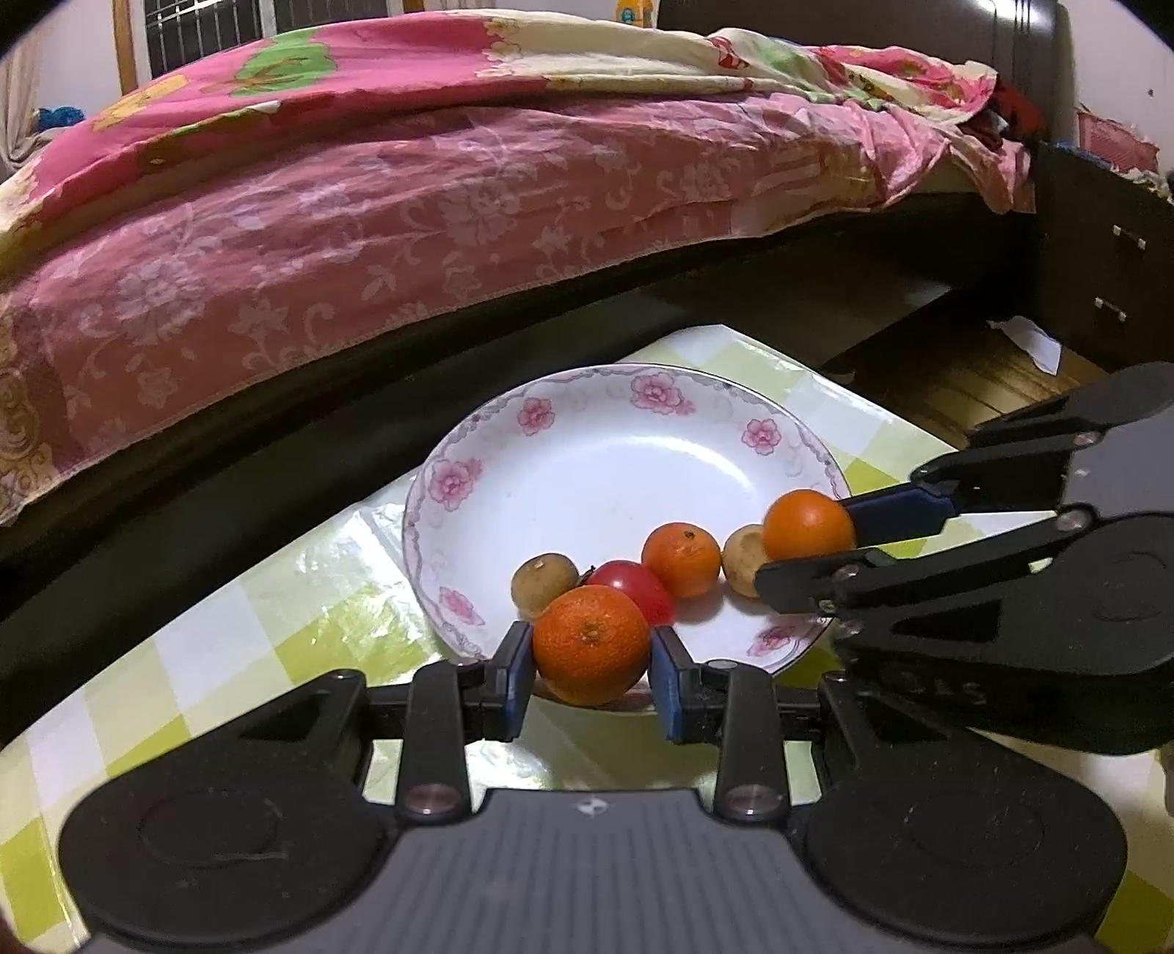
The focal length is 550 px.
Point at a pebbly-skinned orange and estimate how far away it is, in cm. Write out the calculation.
Position in the image: (591, 644)
Endpoints: (590, 585), (593, 702)
Apparent size = √((593 - 590)² + (702 - 585)²) = 117 px
Physical size ≈ 3.3 cm
Depth = focal length × physical size / apparent size = 550 × 3.3 / 117 = 15.5 cm
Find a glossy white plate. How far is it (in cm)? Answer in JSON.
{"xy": [588, 470], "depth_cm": 26.4}
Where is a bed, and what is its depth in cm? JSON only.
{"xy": [441, 191], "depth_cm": 23.0}
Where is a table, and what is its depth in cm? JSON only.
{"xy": [243, 624], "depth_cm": 21.0}
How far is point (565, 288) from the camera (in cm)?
30.2
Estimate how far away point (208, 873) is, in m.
0.036
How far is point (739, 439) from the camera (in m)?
0.260
